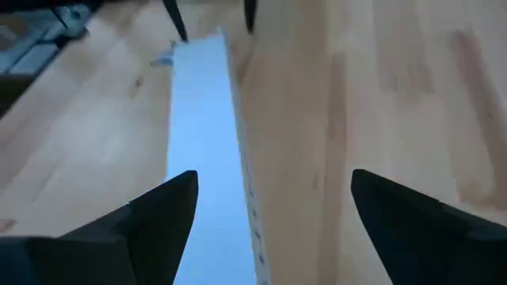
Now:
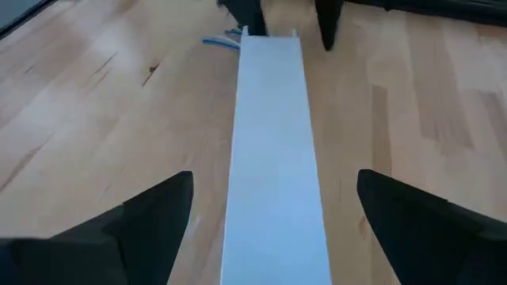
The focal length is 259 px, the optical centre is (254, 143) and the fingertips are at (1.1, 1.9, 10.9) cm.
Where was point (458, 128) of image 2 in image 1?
[420, 75]
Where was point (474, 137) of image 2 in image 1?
[437, 81]
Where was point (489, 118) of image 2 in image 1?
[454, 58]
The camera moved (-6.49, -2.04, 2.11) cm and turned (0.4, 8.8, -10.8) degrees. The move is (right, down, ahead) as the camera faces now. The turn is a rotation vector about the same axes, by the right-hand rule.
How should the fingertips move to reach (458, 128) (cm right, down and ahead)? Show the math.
In image 1: (420, 75)
Lens distortion: small
With the camera's turn undone = (420, 75) rotated by (-0.4, -8.8, 10.8) degrees = (377, 108)
Parallax in x = 377 - 458 = -81 px
Pixels from centre = 377 - 254 = 123 px
Depth = (focal length × move right - pixels from centre × move ahead) / parallax = (259 × (-6.49) - 123 × 2.11) / (-81) = (-1680.91 - 259.53) / (-81) = -1940.44 / (-81) = 24.0 cm
Right of the camera ≈ 19.2 cm
Down from the camera ≈ -1.4 cm
Offset = (right, down, depth) - fingertips = (19.2, -1.4, 24.0) - (1.1, 1.9, 10.9) = (18.1, -3.3, 13.1) cm
Would closing now pinch that exact spot? no
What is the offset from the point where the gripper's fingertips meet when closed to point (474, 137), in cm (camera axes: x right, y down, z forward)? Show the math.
In image 1: (437, 81)
Lens distortion: small
With the camera's turn undone = (437, 81) rotated by (-0.4, -8.8, 10.8) degrees = (390, 117)
Parallax in x = 390 - 474 = -84 px
Pixels from centre = 390 - 254 = 136 px
Depth = (focal length × move right - pixels from centre × move ahead) / parallax = (259 × (-6.49) - 136 × 2.11) / (-84) = (-1680.91 - 286.96) / (-84) = -1967.87 / (-84) = 23.4 cm
Right of the camera ≈ 20.2 cm
Down from the camera ≈ -0.6 cm
Offset = (right, down, depth) - fingertips = (20.2, -0.6, 23.4) - (1.1, 1.9, 10.9) = (19.1, -2.5, 12.5) cm
Would closing now pinch that exact spot? no
